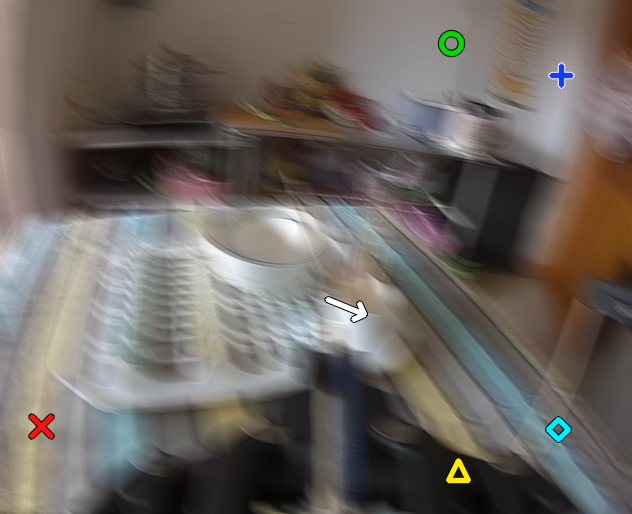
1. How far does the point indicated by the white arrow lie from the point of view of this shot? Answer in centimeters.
36
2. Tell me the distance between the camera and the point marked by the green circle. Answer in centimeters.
152
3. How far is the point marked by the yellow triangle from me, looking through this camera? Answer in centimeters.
6
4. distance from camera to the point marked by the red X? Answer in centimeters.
24
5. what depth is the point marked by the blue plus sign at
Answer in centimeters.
159
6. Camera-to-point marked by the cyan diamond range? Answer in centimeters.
31
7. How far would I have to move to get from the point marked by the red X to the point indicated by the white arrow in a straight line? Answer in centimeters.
35
